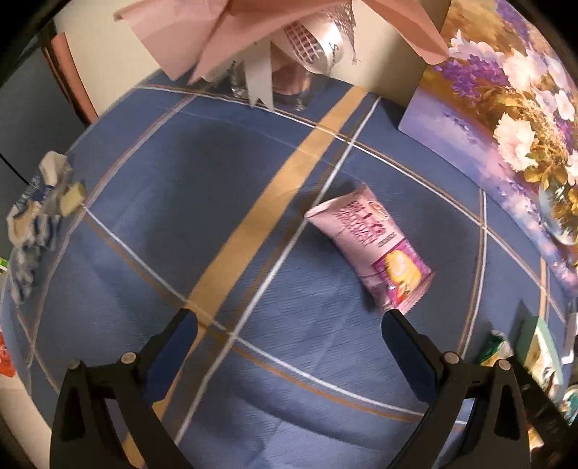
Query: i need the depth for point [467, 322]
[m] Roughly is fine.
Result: I'd estimate 0.16 m.
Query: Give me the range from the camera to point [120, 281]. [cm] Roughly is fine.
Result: It's about 16 cm away.
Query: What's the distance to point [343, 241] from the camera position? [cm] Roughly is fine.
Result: Point [343, 241] sits about 15 cm away.
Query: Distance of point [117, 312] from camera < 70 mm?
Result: no
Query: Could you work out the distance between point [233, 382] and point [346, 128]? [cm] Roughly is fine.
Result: Roughly 28 cm in a straight line.
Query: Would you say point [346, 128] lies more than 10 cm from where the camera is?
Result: yes
